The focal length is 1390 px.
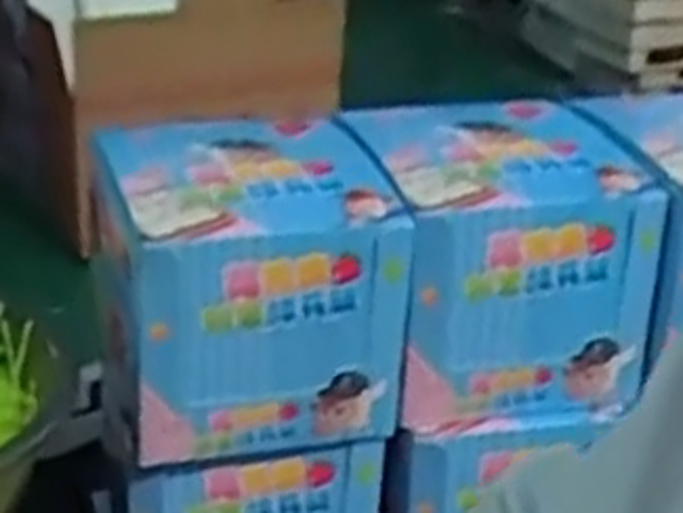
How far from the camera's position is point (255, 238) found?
0.708 meters

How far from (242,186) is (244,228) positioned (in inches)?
1.66

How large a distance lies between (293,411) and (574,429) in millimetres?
176

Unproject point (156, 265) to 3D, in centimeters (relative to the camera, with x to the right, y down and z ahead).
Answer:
(-9.2, 0.5, 69.1)

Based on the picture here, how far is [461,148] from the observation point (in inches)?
32.43

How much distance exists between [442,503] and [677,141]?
257 millimetres

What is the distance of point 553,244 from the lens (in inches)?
30.72

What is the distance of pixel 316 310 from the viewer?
2.419 ft

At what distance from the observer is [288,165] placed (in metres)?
0.784

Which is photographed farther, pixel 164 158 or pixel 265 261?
pixel 164 158

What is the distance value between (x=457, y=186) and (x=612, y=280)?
106 millimetres

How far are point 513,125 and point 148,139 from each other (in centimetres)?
22.7

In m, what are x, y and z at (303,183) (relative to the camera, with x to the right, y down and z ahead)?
(-0.021, -0.040, 0.759)

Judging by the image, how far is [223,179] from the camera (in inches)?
29.94

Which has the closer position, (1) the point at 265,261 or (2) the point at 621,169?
(1) the point at 265,261

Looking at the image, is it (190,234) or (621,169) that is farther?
(621,169)

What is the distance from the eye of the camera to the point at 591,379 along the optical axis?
0.818 m

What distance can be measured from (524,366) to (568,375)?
0.030 m

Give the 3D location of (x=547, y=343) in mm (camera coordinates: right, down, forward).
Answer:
(117, 50, 801)

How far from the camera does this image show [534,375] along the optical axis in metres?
0.805

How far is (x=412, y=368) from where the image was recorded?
775mm
